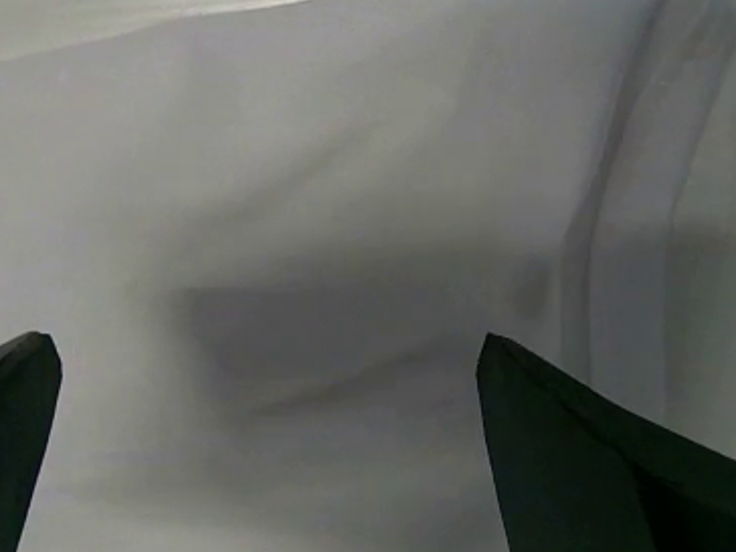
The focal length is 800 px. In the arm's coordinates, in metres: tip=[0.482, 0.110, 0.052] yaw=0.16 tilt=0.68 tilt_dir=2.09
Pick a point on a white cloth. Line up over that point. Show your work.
White cloth: at (269, 219)
Spot straight below the gripper: (315, 302)
Offset right in the picture ~ -0.010 m
Offset up in the picture ~ 0.019 m
Picture right, in the arm's axes = (cos(yaw), sin(yaw)) = (cos(0.16), sin(0.16)) = (0.987, 0.159)
Picture up, in the arm's axes = (-sin(yaw), cos(yaw)) = (-0.159, 0.987)
Move = offset right * picture right + offset up * picture up = -0.010 * (0.987, 0.159) + 0.019 * (-0.159, 0.987) = (-0.013, 0.017) m
New position = tip + move = (0.482, 0.110) + (-0.013, 0.017) = (0.469, 0.127) m
Length of the move = sqrt((-0.013)**2 + 0.017**2) = 0.021 m
Lined up to begin with (within 0.02 m)? 0.021 >= 0.02, so no
